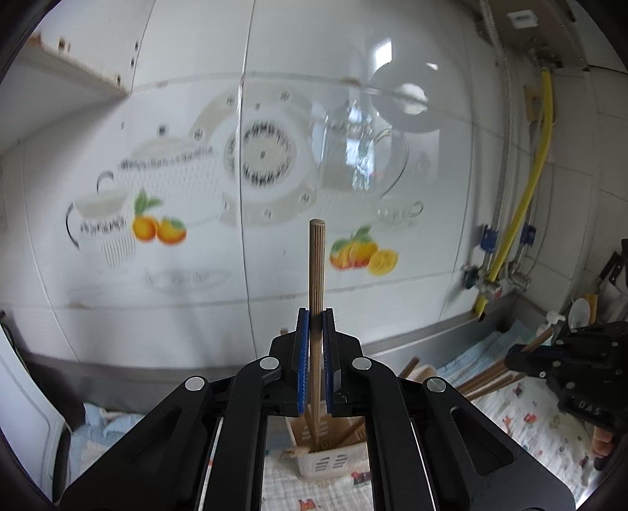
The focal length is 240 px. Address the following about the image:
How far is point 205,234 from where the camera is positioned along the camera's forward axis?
0.234 metres

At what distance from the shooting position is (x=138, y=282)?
8.85 inches

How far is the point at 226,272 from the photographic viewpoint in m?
0.256

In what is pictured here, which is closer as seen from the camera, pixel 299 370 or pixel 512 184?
pixel 299 370

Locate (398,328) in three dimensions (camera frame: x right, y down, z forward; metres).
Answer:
(0.137, 0.124, 0.376)

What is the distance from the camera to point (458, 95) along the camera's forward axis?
25.6 centimetres

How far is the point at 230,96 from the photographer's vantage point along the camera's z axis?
0.624ft

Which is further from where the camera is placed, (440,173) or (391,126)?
(440,173)

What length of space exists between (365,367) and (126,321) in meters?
0.311

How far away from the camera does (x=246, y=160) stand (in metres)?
0.221

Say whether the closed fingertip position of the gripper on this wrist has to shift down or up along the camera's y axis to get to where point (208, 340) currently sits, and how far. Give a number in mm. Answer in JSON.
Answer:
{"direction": "down", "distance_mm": 77}

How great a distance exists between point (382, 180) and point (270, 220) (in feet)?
0.453

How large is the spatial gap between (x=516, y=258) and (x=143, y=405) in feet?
2.467

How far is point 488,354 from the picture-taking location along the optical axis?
440mm

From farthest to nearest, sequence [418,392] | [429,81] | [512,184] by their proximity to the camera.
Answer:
[512,184], [429,81], [418,392]

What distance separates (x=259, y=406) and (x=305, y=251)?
22.1 cm

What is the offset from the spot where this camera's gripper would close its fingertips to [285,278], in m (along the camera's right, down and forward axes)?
(-0.036, -0.007, 0.150)

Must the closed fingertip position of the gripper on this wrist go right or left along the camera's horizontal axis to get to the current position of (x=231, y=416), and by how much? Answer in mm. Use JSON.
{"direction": "left", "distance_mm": 24}

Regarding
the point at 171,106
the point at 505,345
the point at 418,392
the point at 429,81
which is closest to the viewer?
the point at 418,392

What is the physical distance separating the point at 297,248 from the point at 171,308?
17.1cm

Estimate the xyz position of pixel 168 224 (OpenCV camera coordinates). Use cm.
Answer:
(-15.4, -3.1, 21.7)

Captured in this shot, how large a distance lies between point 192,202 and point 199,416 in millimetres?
212

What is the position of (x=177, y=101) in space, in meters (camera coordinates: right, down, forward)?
(-0.137, -0.151, 0.174)

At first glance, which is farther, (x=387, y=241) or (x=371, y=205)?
(x=387, y=241)

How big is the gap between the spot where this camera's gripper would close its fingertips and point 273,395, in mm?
63

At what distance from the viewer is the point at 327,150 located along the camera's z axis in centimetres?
24.1

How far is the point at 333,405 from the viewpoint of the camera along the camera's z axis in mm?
68
